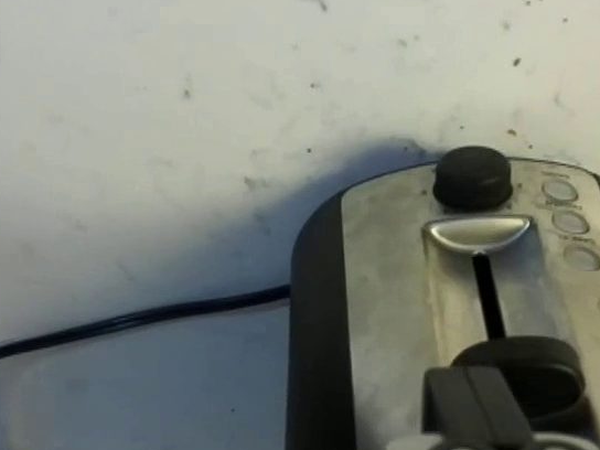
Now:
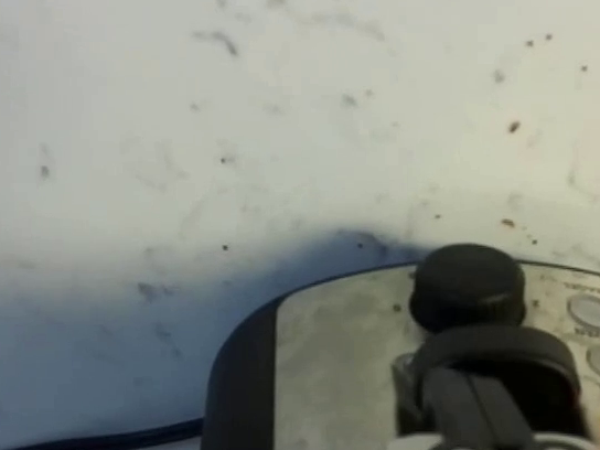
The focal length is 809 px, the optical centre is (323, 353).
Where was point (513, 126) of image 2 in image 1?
[516, 61]
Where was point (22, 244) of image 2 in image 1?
[165, 147]
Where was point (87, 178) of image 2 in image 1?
[216, 98]
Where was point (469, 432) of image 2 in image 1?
on the gripper
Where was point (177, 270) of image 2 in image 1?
[273, 168]
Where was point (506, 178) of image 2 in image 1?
[511, 98]
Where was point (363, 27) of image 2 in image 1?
out of view
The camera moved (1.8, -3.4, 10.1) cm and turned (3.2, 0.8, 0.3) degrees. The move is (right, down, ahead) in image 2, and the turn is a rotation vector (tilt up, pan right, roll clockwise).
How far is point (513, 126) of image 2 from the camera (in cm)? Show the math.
Match in image 1: (516, 61)
Lens distortion: small
With the camera's turn undone = (516, 61) rotated by (-3.2, -0.8, -0.3) degrees = (499, 111)
Parallax in y = 111 − 126 = -15 px
Pixels from centre = 111 − 353 = -242 px
Depth = (focal length × move down − pixels from centre × move ahead) / parallax = (809 × (-3.4) − (-242) × 10.1) / (-15) = (-2750.6 − (-2444.2)) / (-15) = -306.4 / (-15) = 20.4 cm
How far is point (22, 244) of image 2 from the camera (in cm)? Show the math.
Match in image 1: (165, 147)
Lens distortion: small
With the camera's turn undone = (165, 147) rotated by (-3.2, -0.8, -0.3) degrees = (154, 195)
Parallax in x = 154 − 22 = 132 px
Pixels from centre = 154 − 323 = -169 px
Depth = (focal length × move right − pixels from centre × move ahead) / parallax = (809 × 1.8 − (-169) × 10.1) / 132 = (1456.2 − (-1706.9)) / 132 = 3163.1 / 132 = 24.0 cm
